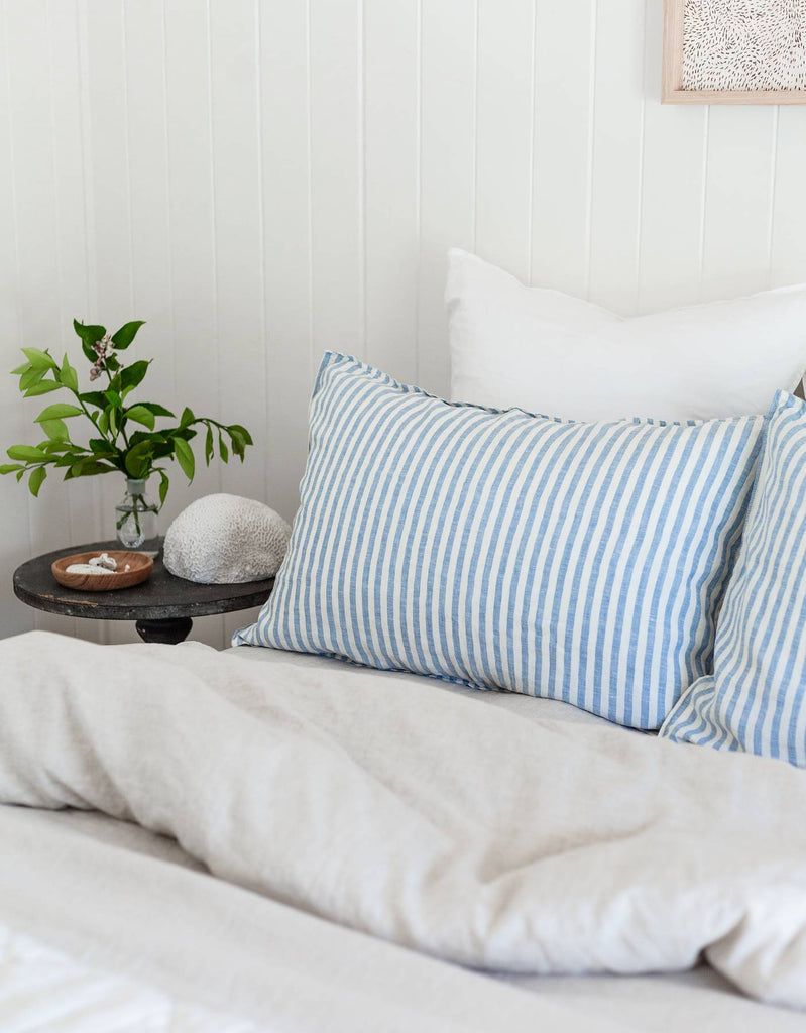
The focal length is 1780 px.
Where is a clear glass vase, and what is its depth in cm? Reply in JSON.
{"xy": [137, 519], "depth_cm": 320.4}
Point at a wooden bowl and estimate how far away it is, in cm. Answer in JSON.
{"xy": [103, 579], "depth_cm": 298.1}
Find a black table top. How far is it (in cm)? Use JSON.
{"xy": [135, 597], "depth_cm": 294.2}
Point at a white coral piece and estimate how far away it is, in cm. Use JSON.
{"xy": [225, 541], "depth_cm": 299.2}
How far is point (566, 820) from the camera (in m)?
1.951
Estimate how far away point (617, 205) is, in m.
2.923
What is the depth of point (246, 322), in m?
3.359
